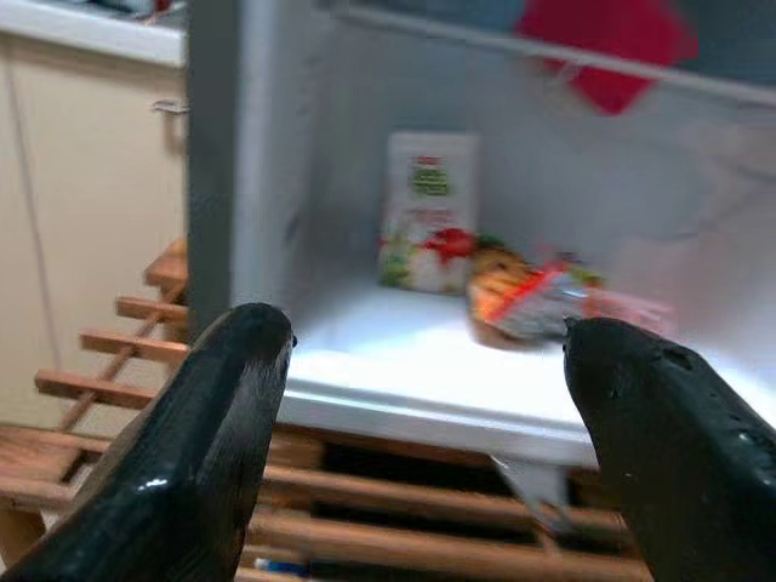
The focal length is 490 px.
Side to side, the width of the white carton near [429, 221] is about 6.7cm.
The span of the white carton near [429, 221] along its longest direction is 11.5cm.
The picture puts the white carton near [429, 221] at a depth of 35.8cm.
